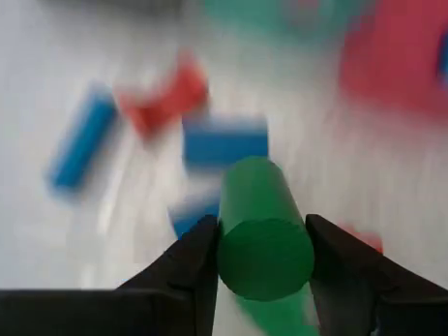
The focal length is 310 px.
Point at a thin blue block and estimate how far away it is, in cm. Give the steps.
Position in the image: (99, 116)
Opposite edges: (62, 187), (109, 92)
Span in pixels = sqrt((109 - 62)^2 + (187 - 92)^2) = 106 px
Physical span ≈ 8.3 cm
Depth = focal length * physical span / span in pixels = 310 * 8.3 / 106 = 24.3 cm
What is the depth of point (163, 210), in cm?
24.4
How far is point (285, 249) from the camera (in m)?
0.09
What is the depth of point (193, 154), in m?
0.23
